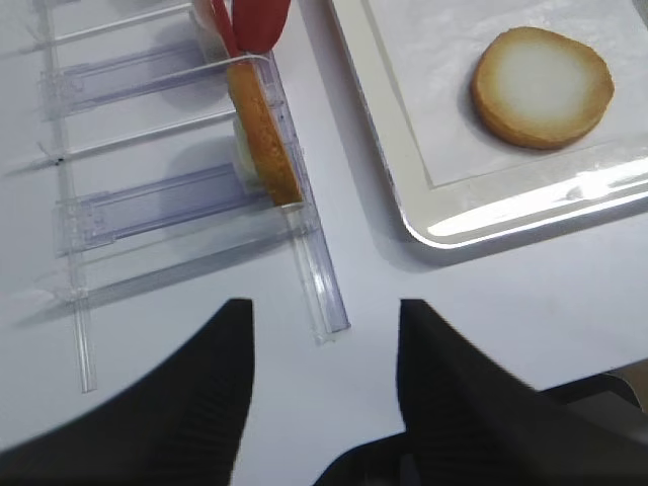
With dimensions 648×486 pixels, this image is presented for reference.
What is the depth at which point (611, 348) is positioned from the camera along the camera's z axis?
32.4 cm

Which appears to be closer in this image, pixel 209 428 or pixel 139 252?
pixel 209 428

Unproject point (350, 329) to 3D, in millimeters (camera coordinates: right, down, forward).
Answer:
(17, 74, 335)

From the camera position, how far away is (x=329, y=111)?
1.264 ft

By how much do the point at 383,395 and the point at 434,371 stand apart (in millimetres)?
250

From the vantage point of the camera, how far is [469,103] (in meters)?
0.380

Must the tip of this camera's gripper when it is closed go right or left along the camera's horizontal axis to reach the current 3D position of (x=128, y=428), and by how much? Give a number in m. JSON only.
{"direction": "left", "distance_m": 0.027}

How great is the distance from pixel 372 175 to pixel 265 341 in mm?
141

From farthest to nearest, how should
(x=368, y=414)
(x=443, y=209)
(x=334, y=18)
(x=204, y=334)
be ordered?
(x=334, y=18) > (x=443, y=209) > (x=368, y=414) > (x=204, y=334)

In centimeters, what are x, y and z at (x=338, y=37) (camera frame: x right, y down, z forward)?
(1.1, -14.8, 40.4)

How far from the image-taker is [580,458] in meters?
0.057

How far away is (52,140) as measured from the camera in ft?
1.268

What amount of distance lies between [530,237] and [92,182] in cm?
32.1

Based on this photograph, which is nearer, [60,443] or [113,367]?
[60,443]

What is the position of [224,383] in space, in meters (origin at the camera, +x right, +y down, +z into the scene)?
(-0.018, 0.030, 0.090)

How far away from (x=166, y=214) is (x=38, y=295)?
0.337ft

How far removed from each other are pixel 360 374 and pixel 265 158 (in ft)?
0.508

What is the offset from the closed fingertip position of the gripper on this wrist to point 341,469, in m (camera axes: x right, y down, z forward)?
(0.009, 0.126, 0.188)

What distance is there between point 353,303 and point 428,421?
248 mm

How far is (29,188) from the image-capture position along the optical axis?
1.232 feet

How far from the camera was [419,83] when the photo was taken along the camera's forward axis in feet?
1.268

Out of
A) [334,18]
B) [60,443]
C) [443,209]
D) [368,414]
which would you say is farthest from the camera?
[334,18]

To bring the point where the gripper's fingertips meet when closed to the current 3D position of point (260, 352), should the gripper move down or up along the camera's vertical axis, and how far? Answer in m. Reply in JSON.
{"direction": "down", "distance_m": 0.061}

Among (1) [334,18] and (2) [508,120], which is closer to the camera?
(2) [508,120]

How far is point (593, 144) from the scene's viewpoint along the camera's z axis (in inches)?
14.41

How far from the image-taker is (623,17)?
1.295 feet

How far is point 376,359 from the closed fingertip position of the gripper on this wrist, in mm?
220
